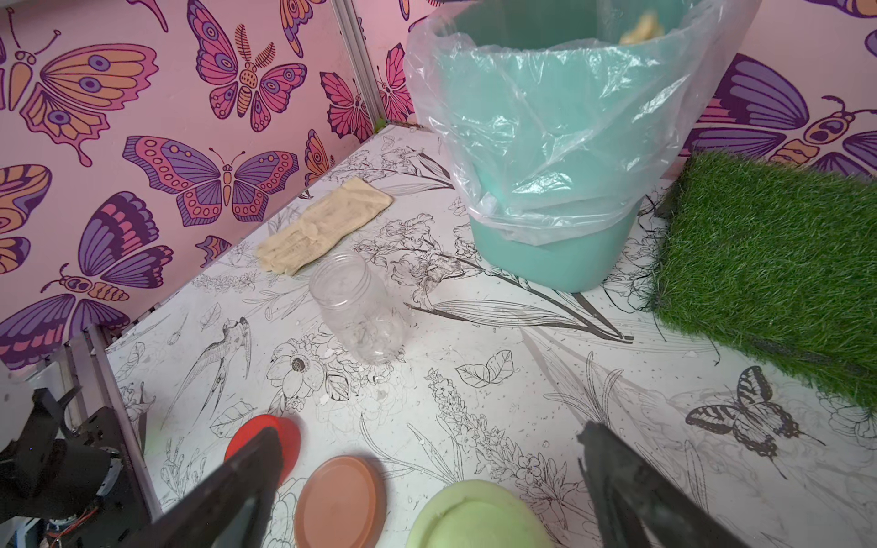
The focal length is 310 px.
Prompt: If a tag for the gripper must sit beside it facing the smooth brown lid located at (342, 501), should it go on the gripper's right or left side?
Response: left

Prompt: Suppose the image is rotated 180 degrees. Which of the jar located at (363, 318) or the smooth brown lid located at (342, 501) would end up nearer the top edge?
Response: the smooth brown lid

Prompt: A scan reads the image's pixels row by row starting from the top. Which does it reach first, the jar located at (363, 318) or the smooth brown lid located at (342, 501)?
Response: the jar

